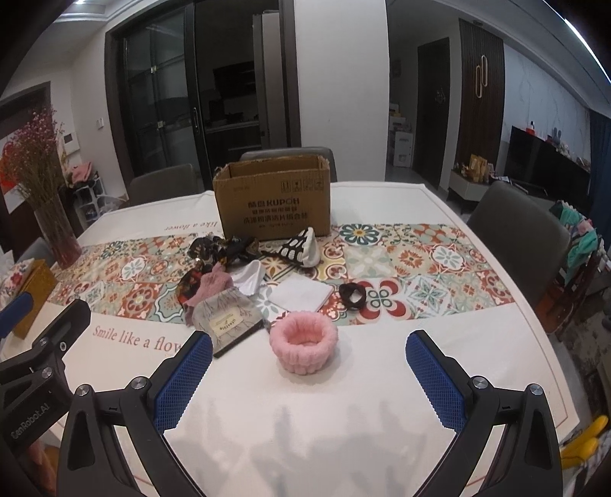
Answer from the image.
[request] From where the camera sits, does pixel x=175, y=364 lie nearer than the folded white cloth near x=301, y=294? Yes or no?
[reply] yes
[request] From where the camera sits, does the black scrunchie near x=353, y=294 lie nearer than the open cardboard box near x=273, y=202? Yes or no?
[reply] yes
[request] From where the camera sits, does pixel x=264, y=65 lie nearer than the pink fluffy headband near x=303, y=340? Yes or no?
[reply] no
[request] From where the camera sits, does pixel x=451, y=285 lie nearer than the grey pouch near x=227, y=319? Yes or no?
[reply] no
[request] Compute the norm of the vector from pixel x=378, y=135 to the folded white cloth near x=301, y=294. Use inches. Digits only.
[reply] 56.4
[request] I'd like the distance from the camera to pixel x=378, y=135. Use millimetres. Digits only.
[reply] 1372
